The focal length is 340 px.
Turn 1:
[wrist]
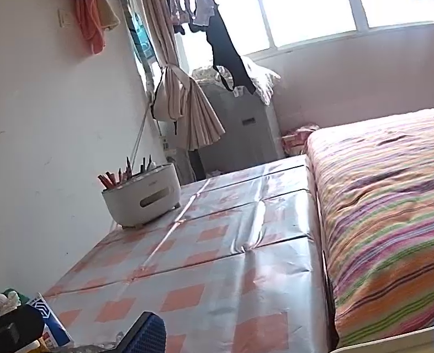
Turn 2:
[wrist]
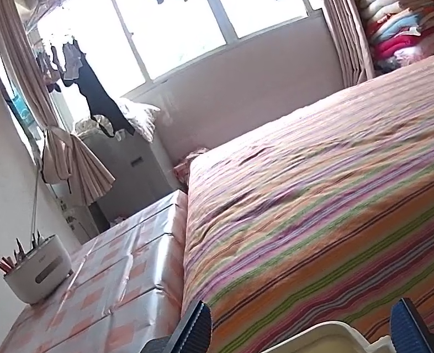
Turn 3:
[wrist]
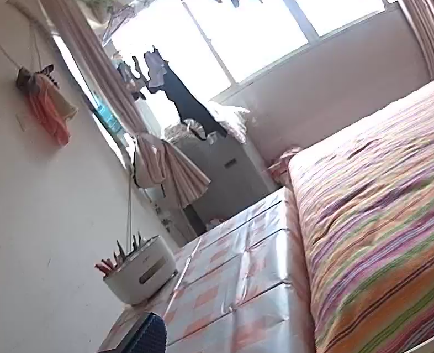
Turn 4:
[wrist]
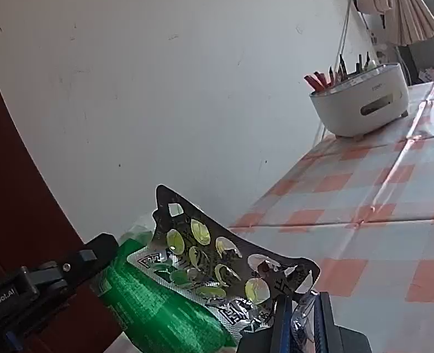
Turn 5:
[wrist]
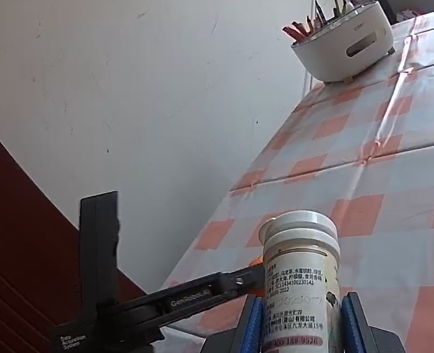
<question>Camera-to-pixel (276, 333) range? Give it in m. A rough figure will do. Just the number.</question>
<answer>0.1</answer>
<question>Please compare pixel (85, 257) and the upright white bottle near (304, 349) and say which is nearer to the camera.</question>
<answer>upright white bottle near (304, 349)</answer>
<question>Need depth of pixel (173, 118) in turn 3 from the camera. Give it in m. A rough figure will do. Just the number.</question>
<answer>2.3</answer>
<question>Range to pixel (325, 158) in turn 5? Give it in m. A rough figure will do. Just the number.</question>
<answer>0.4</answer>
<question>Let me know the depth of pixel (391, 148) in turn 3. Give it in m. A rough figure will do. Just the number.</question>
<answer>0.7</answer>
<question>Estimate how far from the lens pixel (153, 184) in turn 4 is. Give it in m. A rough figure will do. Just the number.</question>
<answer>0.7</answer>
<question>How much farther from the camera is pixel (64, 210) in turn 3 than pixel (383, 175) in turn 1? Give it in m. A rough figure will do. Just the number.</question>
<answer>0.7</answer>
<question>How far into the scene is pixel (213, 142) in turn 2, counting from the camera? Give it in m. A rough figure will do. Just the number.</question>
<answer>2.9</answer>
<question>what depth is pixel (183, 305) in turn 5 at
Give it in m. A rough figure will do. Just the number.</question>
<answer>0.2</answer>
